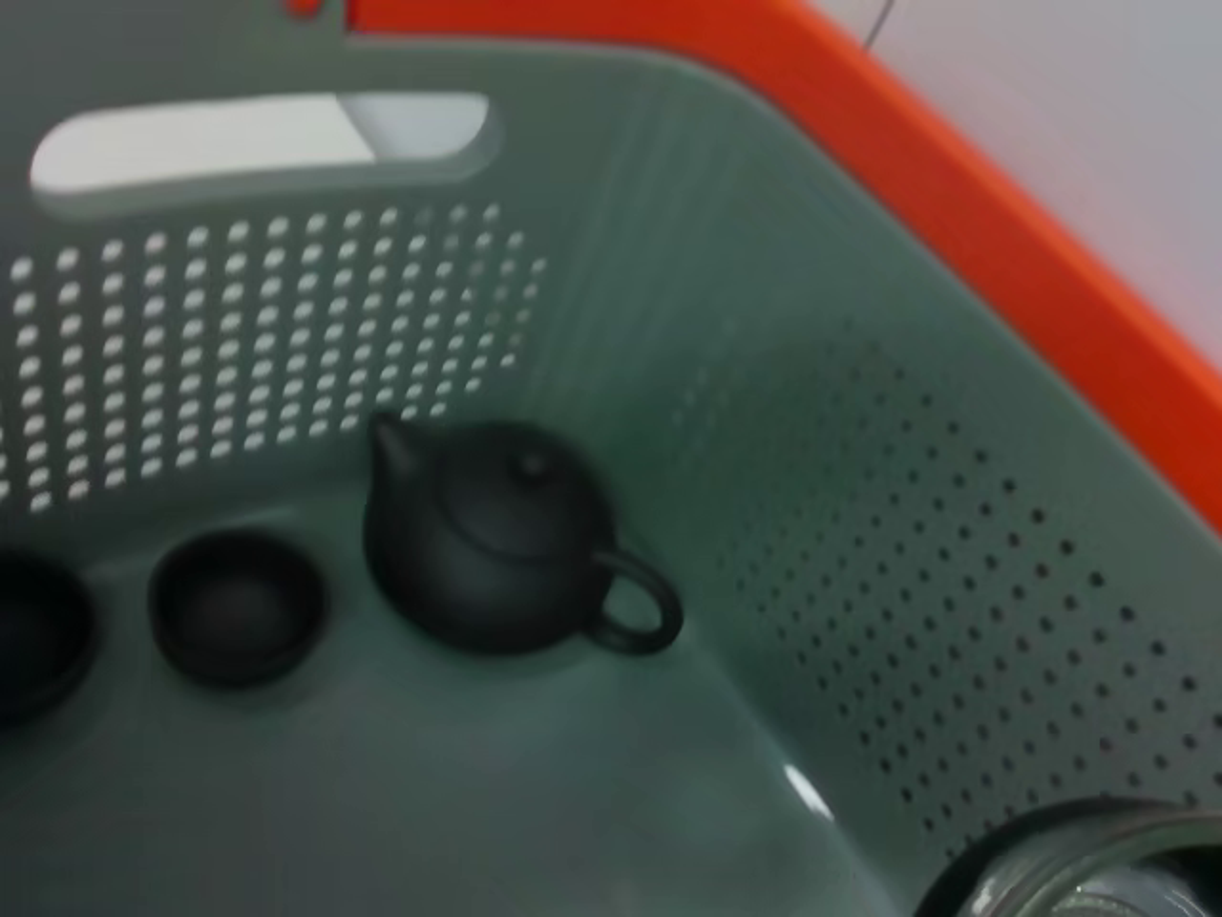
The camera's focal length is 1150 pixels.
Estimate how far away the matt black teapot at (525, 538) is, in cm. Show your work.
True span ≈ 7.1 cm
Endpoints: (519, 650), (532, 427)
Span in pixels = sqrt((532 - 519)^2 + (650 - 427)^2) = 223 px
Distance = focal length * true span / span in pixels = 1150 * 7.1 / 223 = 36.6 cm
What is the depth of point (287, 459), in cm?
36.3
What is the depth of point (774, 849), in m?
0.359
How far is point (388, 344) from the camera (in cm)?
34.7
